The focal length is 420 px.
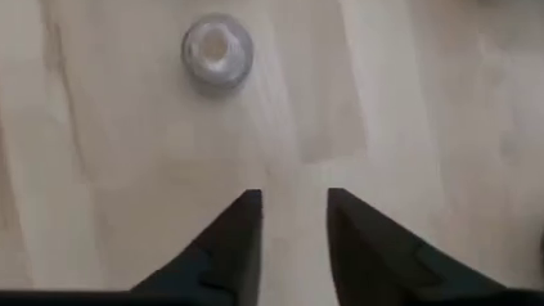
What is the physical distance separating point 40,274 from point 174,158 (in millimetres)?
113

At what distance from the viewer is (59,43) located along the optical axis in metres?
0.263

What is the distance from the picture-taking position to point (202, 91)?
0.274m

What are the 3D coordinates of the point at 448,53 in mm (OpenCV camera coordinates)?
(122, -69, 292)

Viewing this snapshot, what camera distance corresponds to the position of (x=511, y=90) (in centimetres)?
29.7

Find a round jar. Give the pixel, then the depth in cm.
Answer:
[215, 52], 22.2 cm

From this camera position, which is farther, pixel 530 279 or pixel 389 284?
pixel 530 279

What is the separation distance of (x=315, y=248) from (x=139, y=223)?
11.8 cm

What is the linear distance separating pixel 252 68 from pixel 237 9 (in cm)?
4.1

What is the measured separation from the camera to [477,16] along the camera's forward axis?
29.4 centimetres

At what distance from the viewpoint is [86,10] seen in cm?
26.4

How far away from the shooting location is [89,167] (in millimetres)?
267

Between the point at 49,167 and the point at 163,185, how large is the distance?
0.075m

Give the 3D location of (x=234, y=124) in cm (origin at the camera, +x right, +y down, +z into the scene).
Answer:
(-2.5, -1.9, 27.6)

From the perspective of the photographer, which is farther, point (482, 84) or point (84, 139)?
point (482, 84)

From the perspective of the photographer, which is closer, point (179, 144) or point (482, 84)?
point (179, 144)

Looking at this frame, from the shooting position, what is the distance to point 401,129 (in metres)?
0.289

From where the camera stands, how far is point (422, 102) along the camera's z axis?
29.0 cm
